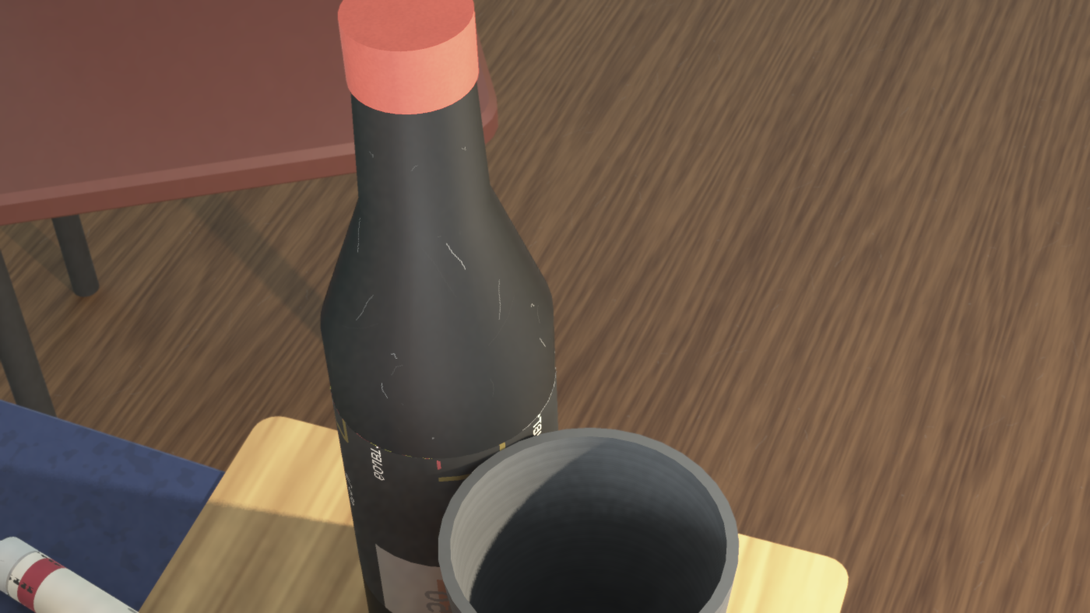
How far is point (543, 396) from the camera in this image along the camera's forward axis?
45.2 centimetres

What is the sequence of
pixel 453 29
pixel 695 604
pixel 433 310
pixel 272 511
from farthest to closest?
pixel 272 511, pixel 695 604, pixel 433 310, pixel 453 29

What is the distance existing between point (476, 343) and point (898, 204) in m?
1.58

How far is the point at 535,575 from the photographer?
477 mm

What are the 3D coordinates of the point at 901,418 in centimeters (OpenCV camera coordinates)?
(35.1, 11.1, 172.1)

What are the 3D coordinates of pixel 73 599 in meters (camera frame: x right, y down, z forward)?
(-0.145, 0.090, 0.537)

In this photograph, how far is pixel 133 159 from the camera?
1318 mm

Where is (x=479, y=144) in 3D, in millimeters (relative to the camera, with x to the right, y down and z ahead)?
(-15, -38, 404)

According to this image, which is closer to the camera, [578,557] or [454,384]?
[454,384]

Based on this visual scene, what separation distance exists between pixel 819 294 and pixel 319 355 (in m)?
0.53

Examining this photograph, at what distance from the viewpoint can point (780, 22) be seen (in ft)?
7.21

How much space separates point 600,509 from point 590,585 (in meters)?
0.03

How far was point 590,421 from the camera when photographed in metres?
1.73

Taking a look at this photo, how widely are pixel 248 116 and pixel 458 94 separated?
39.06 inches

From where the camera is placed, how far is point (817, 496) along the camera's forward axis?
1.65 metres

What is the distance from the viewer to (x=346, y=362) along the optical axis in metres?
0.43

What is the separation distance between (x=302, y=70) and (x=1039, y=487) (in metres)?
0.80

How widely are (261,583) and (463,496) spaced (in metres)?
0.15

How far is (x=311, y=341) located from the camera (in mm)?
1822

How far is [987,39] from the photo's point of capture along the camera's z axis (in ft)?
7.09

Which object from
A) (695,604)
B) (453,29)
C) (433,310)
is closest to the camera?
(453,29)

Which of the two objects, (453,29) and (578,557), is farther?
(578,557)

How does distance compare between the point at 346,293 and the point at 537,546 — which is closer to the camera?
the point at 346,293
